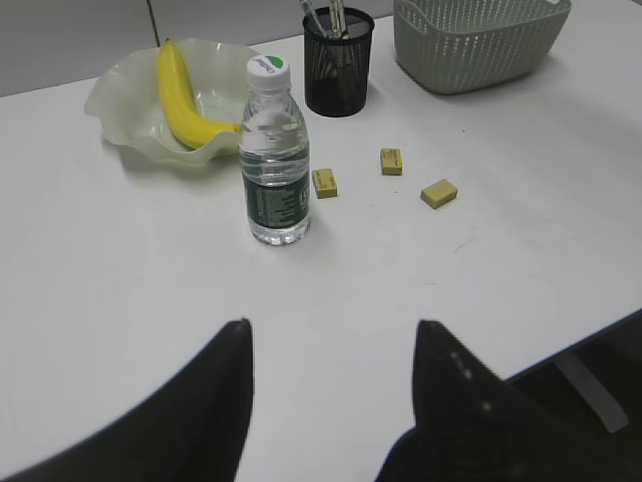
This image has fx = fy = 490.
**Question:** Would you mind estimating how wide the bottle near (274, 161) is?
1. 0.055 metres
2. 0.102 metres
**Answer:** 1

